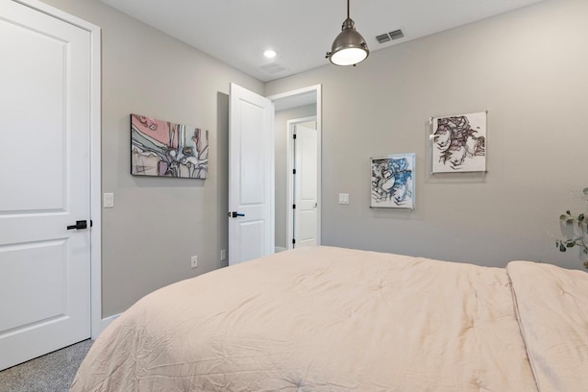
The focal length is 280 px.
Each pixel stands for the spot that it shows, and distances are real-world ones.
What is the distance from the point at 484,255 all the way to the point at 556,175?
2.67 feet

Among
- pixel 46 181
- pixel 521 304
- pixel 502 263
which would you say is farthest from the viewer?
pixel 502 263

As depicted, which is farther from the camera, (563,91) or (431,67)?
(431,67)

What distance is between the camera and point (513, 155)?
2288 mm

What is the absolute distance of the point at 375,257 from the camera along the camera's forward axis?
6.06 ft

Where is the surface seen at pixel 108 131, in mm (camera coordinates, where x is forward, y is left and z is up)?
(2248, 1521, 531)

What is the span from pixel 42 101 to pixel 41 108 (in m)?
0.05

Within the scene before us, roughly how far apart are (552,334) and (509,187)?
6.37 feet

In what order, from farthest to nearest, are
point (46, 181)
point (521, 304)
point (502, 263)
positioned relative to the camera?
point (502, 263) → point (46, 181) → point (521, 304)

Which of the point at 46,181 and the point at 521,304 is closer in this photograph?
the point at 521,304

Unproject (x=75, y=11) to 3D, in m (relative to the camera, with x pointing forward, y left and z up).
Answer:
(2.06, 1.65, 1.40)

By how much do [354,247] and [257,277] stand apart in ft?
6.06

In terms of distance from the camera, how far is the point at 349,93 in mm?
3092

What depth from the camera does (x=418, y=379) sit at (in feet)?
2.16

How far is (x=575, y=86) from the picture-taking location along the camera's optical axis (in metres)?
2.09

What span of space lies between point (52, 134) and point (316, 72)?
2.63 metres

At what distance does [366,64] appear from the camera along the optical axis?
117 inches

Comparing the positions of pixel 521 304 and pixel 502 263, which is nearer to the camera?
pixel 521 304

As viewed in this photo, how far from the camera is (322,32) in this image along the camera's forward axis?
8.53 ft

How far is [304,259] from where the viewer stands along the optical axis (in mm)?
1795

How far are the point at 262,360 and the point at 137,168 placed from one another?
7.16ft

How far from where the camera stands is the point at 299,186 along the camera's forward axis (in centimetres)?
492

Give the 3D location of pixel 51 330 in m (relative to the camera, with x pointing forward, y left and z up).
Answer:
(1.98, 1.74, -0.96)
